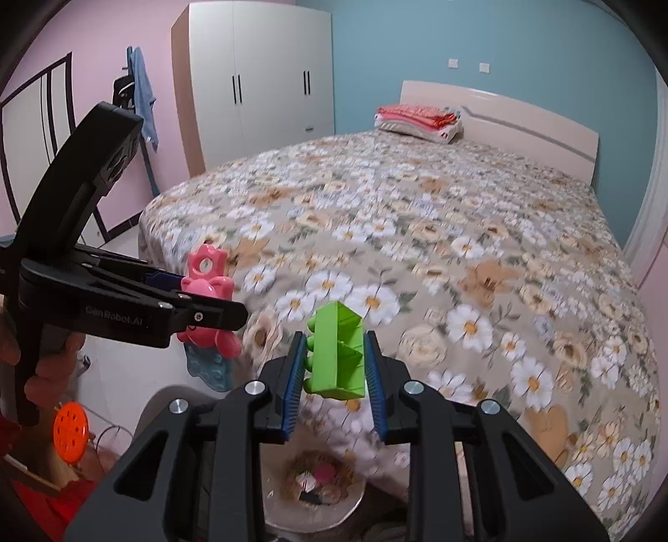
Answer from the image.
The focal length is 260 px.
<question>Depth of the surface at (139,330) from the viewer?
a) 0.08 metres
b) 0.02 metres
c) 0.04 metres
d) 0.16 metres</question>
<answer>a</answer>
<question>Depth of the surface at (507,242) from the viewer?
a) 3.21 metres
b) 0.52 metres
c) 1.75 metres
d) 0.96 metres</question>
<answer>b</answer>
<question>Depth of the surface at (413,401) from the viewer?
a) 0.12 metres
b) 0.04 metres
c) 0.07 metres</question>
<answer>c</answer>
